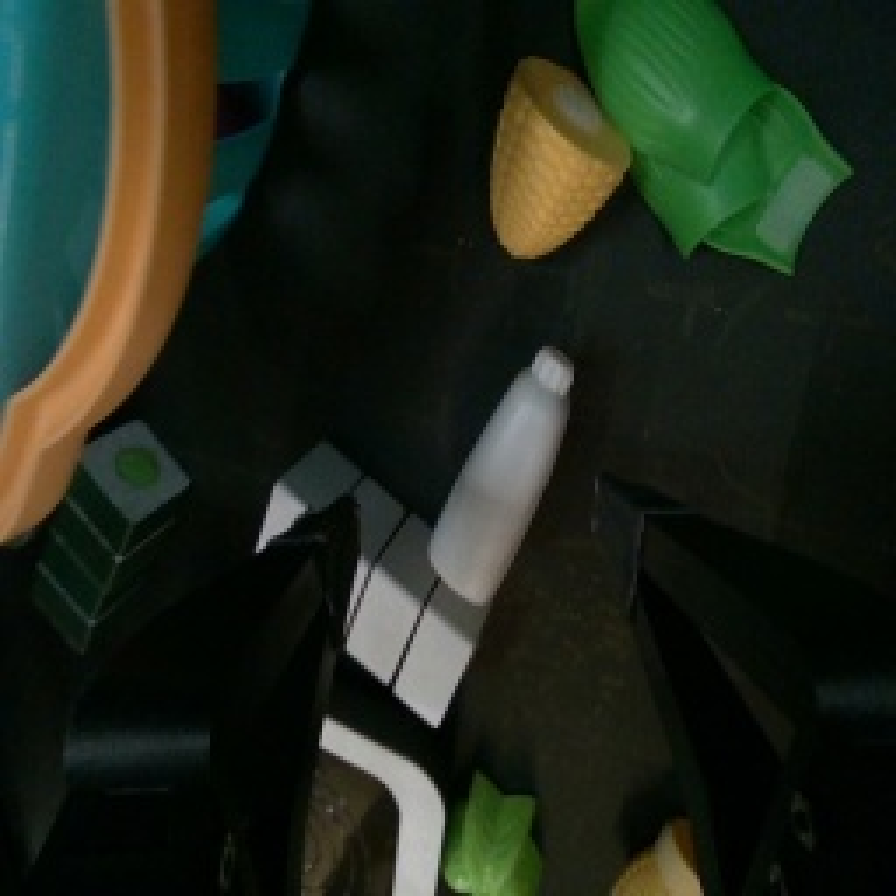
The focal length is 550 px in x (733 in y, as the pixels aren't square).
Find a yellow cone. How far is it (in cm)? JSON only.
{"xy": [551, 159], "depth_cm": 15.0}
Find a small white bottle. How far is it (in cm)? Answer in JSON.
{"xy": [502, 474], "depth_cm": 17.6}
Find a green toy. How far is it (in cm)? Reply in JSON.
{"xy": [712, 124], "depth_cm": 14.9}
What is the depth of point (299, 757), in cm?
10.7
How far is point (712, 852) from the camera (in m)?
0.103
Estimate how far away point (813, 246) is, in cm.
16.7
